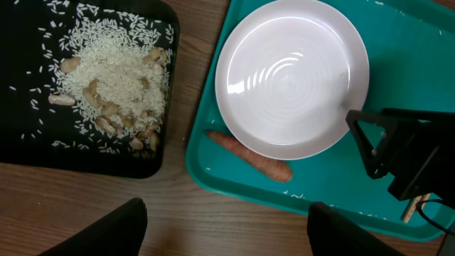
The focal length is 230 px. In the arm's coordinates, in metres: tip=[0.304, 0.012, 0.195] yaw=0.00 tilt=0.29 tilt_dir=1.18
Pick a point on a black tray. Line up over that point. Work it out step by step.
Black tray: pixel (25, 16)
Spot straight below the gripper: (209, 125)
Gap right in the image ≈ -0.195 m
Gap up in the image ≈ 0.119 m
Image right, in the arm's axes = (cos(yaw), sin(yaw)) = (cos(0.00), sin(0.00)) = (1.000, 0.000)
Image up, in the arm's axes = (-sin(yaw), cos(yaw)) = (0.000, 1.000)
Move = gap right * image right + gap up * image up = -0.195 * (1.000, 0.000) + 0.119 * (0.000, 1.000) = (-0.195, 0.119) m
New position = tip + move = (0.304, 0.012) + (-0.195, 0.119) = (0.109, 0.131) m
Distance to move = sqrt((-0.195)^2 + 0.119^2) = 0.228 m
Lined up to begin with (within 0.02 m)? 0.228 >= 0.02, so no
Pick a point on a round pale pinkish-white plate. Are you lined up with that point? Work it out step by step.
Round pale pinkish-white plate: pixel (293, 78)
Spot straight below the gripper: (209, 125)
Gap right in the image ≈ 0.103 m
Gap up in the image ≈ 0.059 m
Image right, in the arm's axes = (cos(yaw), sin(yaw)) = (cos(0.00), sin(0.00)) = (1.000, 0.000)
Image up, in the arm's axes = (-sin(yaw), cos(yaw)) = (0.000, 1.000)
Move = gap right * image right + gap up * image up = 0.103 * (1.000, 0.000) + 0.059 * (0.000, 1.000) = (0.103, 0.059) m
New position = tip + move = (0.304, 0.012) + (0.103, 0.059) = (0.407, 0.071) m
Distance to move = sqrt(0.103^2 + 0.059^2) = 0.119 m
Lined up (within 0.02 m)? 0.119 >= 0.02, so no
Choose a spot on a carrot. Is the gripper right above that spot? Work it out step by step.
Carrot: pixel (274, 167)
Spot straight below the gripper: (209, 125)
Gap right in the image ≈ 0.079 m
Gap up in the image ≈ -0.050 m
Image right, in the arm's axes = (cos(yaw), sin(yaw)) = (cos(0.00), sin(0.00)) = (1.000, 0.000)
Image up, in the arm's axes = (-sin(yaw), cos(yaw)) = (0.000, 1.000)
Move = gap right * image right + gap up * image up = 0.079 * (1.000, 0.000) + (-0.050) * (0.000, 1.000) = (0.079, -0.050) m
New position = tip + move = (0.304, 0.012) + (0.079, -0.050) = (0.383, -0.038) m
Distance to move = sqrt(0.079^2 + (-0.050)^2) = 0.093 m
Lined up (within 0.02 m)? 0.093 >= 0.02, so no
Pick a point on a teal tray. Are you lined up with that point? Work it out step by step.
Teal tray: pixel (405, 27)
Spot straight below the gripper: (209, 125)
Gap right in the image ≈ 0.247 m
Gap up in the image ≈ 0.125 m
Image right, in the arm's axes = (cos(yaw), sin(yaw)) = (cos(0.00), sin(0.00)) = (1.000, 0.000)
Image up, in the arm's axes = (-sin(yaw), cos(yaw)) = (0.000, 1.000)
Move = gap right * image right + gap up * image up = 0.247 * (1.000, 0.000) + 0.125 * (0.000, 1.000) = (0.247, 0.125) m
New position = tip + move = (0.304, 0.012) + (0.247, 0.125) = (0.551, 0.137) m
Distance to move = sqrt(0.247^2 + 0.125^2) = 0.277 m
Lined up (within 0.02 m)? 0.277 >= 0.02, so no
